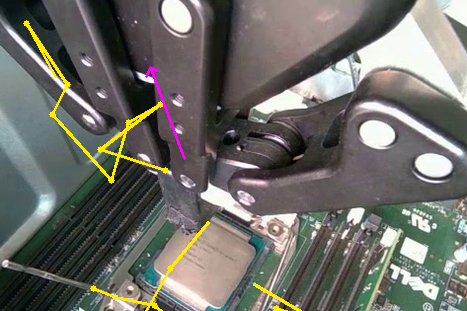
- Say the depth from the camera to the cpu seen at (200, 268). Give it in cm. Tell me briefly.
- The scene depth at the cpu seen at (200, 268) is 20.1cm.
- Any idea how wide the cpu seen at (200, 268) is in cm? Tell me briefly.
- The cpu seen at (200, 268) is approximately 4.4cm in width.
